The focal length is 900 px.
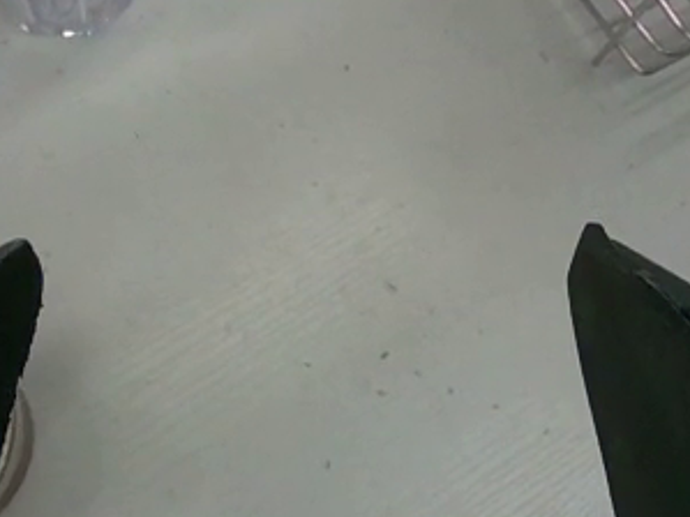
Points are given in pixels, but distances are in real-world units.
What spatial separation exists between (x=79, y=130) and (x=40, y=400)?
4.47 inches

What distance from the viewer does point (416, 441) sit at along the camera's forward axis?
381mm

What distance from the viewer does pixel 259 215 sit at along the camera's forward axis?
392 millimetres

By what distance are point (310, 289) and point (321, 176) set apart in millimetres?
51

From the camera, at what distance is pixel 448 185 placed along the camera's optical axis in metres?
0.412

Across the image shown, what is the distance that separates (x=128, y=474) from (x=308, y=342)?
0.284 feet

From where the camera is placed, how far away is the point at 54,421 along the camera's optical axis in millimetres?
357

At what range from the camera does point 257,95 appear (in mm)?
405

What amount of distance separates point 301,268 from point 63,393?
10.7cm

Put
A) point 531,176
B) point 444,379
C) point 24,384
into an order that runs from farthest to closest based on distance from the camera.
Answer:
point 531,176, point 444,379, point 24,384

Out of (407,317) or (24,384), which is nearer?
(24,384)

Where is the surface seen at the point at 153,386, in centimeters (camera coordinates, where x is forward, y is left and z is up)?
(36.7, 7.6, -5.0)

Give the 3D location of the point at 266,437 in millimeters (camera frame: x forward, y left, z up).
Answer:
(370, 31, -70)

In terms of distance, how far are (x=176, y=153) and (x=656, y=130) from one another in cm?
23.4

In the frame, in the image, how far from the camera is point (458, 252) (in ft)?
1.327

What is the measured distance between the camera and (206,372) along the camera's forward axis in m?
0.372

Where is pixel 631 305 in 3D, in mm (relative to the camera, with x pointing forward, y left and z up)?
(122, -39, -6)

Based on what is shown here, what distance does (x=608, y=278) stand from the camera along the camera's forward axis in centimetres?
13.1

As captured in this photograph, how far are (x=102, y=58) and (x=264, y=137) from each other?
0.080m

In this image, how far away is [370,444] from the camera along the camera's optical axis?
377mm

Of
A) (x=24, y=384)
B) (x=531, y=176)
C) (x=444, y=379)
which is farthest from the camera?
(x=531, y=176)

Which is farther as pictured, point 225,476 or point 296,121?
point 296,121

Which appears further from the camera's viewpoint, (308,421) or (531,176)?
(531,176)
